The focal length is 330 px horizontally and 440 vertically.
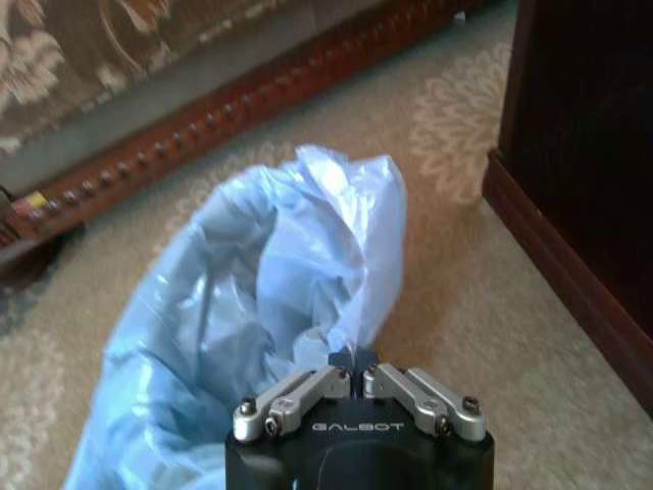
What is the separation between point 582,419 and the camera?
409mm

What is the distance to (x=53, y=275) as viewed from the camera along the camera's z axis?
791mm

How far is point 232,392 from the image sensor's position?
0.296 meters

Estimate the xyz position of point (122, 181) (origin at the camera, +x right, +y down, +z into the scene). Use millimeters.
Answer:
(-442, -113, 707)

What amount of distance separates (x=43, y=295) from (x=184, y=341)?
28.03 inches

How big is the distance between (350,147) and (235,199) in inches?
18.09

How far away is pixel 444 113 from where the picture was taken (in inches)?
28.50

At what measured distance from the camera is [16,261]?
2.495 ft

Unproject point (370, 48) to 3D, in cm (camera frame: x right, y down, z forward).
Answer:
(9.2, -33.9, 73.8)

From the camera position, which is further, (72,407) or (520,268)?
(72,407)

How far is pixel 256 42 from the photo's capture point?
2.182ft

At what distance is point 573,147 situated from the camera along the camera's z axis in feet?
1.330

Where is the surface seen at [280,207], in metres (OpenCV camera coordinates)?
(-0.047, -0.031, 0.317)

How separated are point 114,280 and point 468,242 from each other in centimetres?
73.1

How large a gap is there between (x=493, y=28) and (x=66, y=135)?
0.969 metres

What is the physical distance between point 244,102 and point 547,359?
2.115 feet

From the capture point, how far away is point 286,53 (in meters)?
0.696

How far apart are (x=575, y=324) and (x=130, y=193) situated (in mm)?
845

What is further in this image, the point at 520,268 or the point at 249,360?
the point at 520,268

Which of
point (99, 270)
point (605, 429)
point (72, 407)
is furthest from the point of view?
point (99, 270)

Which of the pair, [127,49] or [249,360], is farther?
[127,49]

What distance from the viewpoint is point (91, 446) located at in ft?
0.855

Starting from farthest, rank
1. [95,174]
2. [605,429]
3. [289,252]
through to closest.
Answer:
1. [95,174]
2. [605,429]
3. [289,252]
